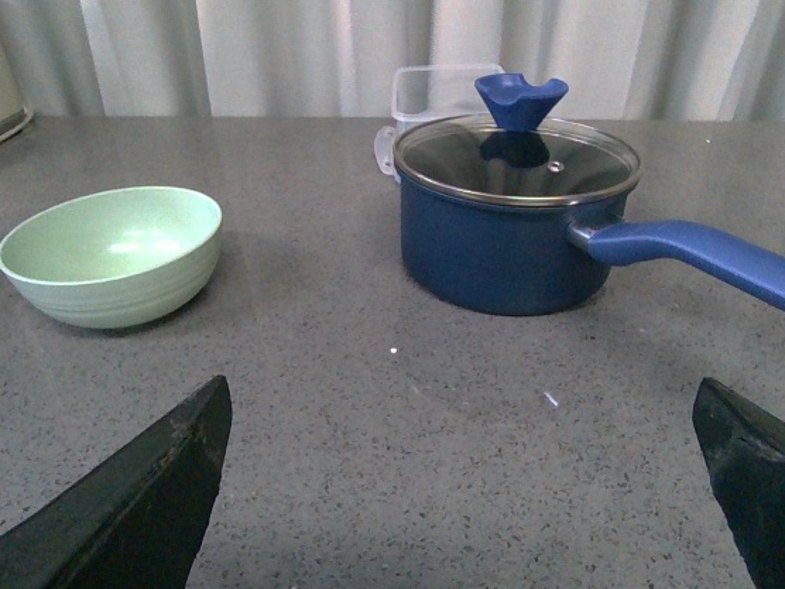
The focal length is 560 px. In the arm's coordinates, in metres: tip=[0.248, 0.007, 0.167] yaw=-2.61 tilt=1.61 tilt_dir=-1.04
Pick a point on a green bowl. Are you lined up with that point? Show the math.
Green bowl: pixel (109, 259)
Where the gripper would land if lowered vertically: below the image
Gap right in the image ≈ -0.232 m
Gap up in the image ≈ 0.292 m
Image right, in the arm's axes = (cos(yaw), sin(yaw)) = (cos(-2.61), sin(-2.61)) = (-0.862, -0.507)
Image up, in the arm's axes = (-sin(yaw), cos(yaw)) = (0.507, -0.862)
Move = gap right × image right + gap up × image up = -0.232 × (-0.862, -0.507) + 0.292 × (0.507, -0.862) = (0.348, -0.134) m
New position = tip + move = (0.248, 0.007) + (0.348, -0.134) = (0.596, -0.127) m
Distance to move = √(0.348² + (-0.134)²) = 0.373 m
Lined up (within 0.02 m)? 0.373 ≥ 0.02, so no
